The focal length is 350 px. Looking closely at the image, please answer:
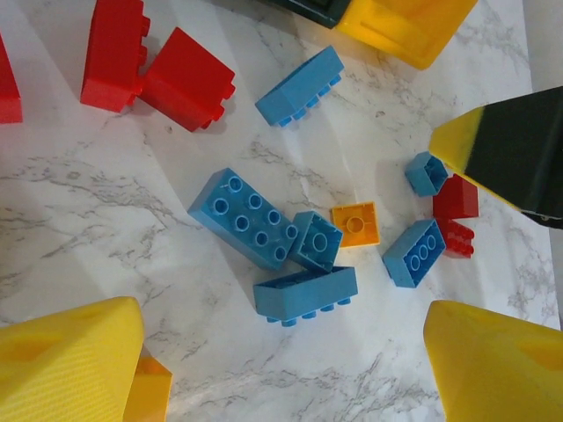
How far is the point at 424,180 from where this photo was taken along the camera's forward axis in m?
0.322

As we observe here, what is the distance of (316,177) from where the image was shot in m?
0.266

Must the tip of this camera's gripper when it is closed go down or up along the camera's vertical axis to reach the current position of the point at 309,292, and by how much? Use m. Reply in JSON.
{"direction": "down", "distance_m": 0.021}

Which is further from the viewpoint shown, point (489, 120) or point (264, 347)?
point (264, 347)

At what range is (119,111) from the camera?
0.182 meters

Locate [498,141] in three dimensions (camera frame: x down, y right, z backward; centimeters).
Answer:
(-3.4, 10.8, -17.0)

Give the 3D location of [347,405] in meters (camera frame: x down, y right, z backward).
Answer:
(0.150, 0.051, -0.261)

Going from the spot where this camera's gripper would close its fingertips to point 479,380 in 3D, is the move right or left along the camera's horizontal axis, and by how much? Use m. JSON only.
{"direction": "right", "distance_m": 0.040}

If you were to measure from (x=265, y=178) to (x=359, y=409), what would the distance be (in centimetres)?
19.5

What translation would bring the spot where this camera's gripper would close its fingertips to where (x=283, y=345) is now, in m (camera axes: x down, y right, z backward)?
(0.062, 0.001, -0.138)

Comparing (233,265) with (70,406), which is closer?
(70,406)

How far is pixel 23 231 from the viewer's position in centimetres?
15.6

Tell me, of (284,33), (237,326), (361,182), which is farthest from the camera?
(361,182)

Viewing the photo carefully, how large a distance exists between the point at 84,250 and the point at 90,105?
0.075 m

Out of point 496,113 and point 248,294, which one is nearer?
point 496,113

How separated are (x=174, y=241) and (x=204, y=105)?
7.8 centimetres

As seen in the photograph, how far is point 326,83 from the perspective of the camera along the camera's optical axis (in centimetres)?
23.7

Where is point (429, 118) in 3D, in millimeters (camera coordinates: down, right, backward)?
(-99, 162, -372)

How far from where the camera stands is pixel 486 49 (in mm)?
480

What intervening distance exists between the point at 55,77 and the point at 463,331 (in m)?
0.202

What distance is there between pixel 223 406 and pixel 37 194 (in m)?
0.154

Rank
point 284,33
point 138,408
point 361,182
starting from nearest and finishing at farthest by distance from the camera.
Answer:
point 138,408, point 284,33, point 361,182

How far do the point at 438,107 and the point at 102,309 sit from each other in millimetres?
400

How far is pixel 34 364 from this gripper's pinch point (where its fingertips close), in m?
0.056

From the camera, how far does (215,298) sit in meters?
0.208

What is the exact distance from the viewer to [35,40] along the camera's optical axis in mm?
166

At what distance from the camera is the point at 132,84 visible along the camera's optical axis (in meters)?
0.161
